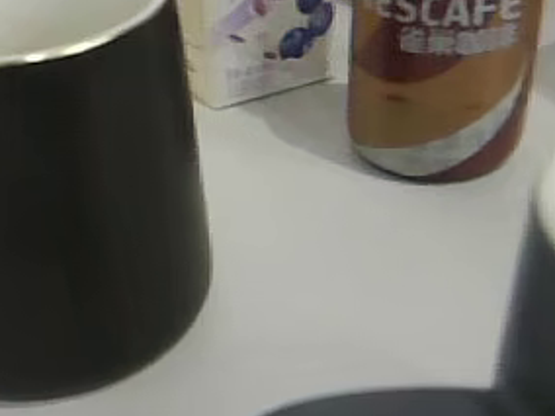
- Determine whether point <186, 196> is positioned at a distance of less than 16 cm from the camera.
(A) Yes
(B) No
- (B) No
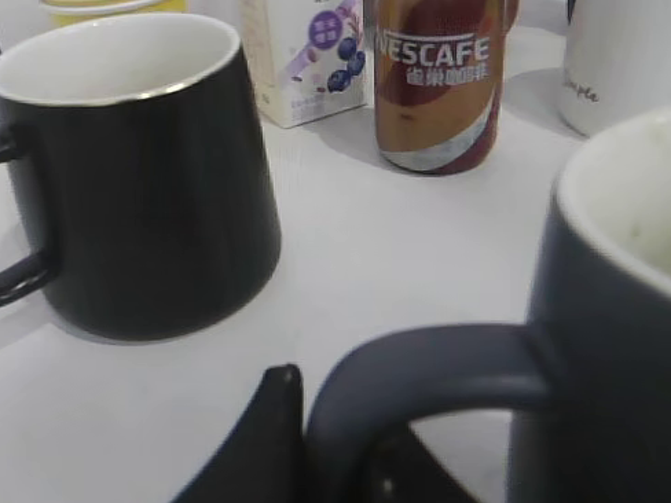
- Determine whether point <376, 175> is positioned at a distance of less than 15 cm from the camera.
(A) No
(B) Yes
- (A) No
